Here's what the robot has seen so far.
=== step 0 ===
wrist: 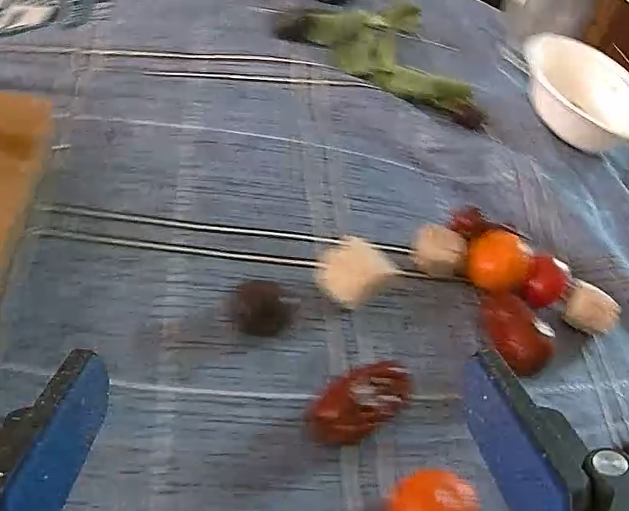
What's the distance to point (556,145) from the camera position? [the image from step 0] Roughly 41.1 cm from the viewpoint.
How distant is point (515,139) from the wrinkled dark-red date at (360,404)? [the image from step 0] roughly 29.5 cm
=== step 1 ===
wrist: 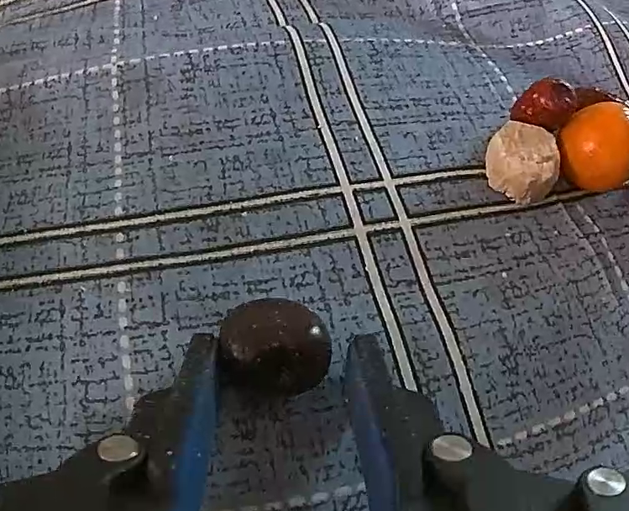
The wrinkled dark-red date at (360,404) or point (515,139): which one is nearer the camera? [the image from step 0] The wrinkled dark-red date at (360,404) is the nearer one.
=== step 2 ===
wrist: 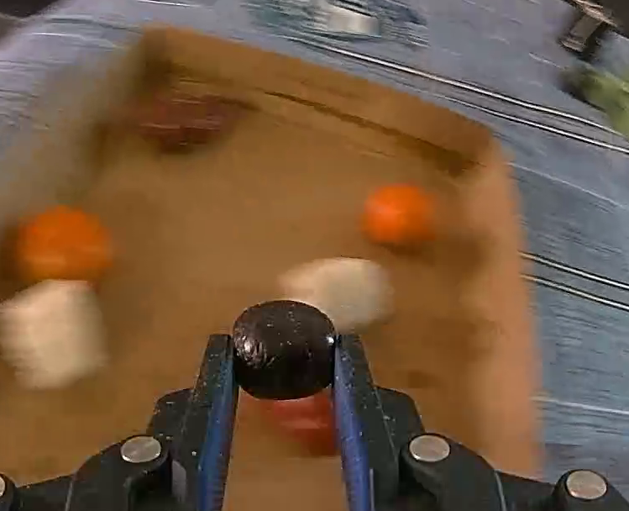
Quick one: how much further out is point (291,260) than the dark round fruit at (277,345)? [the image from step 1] Point (291,260) sits 3.3 cm further back.
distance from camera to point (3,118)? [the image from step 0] Roughly 22.7 cm from the viewpoint.
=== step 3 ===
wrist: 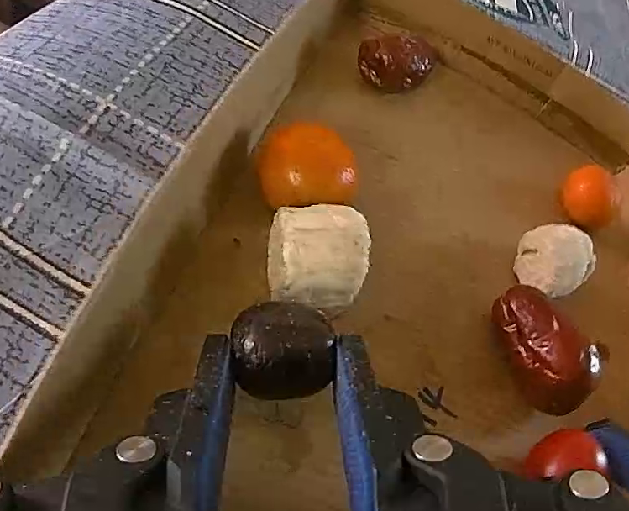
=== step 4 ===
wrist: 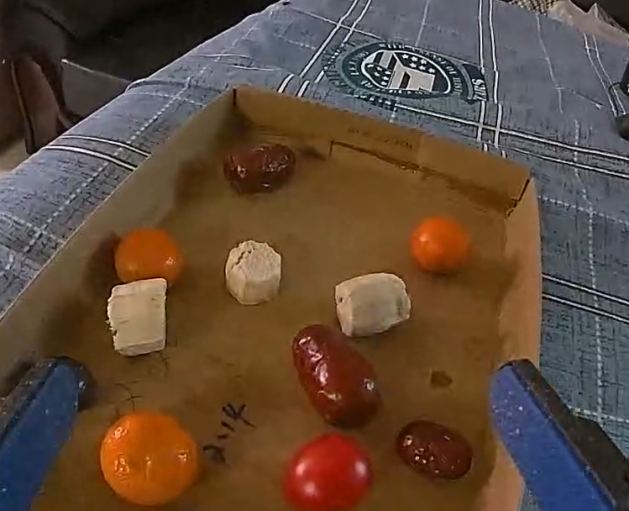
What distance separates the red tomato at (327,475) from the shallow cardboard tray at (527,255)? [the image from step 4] About 16.0 cm apart.
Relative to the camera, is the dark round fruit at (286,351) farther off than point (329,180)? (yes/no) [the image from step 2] No.
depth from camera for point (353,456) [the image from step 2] Estimated at 8.3 cm.
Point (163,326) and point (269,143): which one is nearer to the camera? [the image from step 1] That would be point (163,326).
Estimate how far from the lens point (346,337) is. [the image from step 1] The depth is 13.7 cm.
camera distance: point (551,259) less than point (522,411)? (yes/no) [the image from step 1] No.
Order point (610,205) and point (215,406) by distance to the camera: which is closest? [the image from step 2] Should be point (215,406).
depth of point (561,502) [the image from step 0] 6.8 cm.
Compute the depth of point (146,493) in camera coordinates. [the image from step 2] I'd say 7.3 cm.
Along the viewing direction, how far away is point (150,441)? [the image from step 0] The depth is 17.4 cm.
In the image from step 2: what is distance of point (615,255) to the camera The depth is 29.7 cm.
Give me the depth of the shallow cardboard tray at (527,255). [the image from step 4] The shallow cardboard tray at (527,255) sits about 26.0 cm away.
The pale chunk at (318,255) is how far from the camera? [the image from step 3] That's 13.7 cm.
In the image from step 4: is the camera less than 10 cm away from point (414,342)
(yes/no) No.
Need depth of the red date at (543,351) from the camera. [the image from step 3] Depth: 15.3 cm.
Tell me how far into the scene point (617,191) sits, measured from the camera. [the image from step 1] I'd estimate 17.5 cm.
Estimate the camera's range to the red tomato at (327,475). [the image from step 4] The camera is 17.1 cm from the red tomato at (327,475).
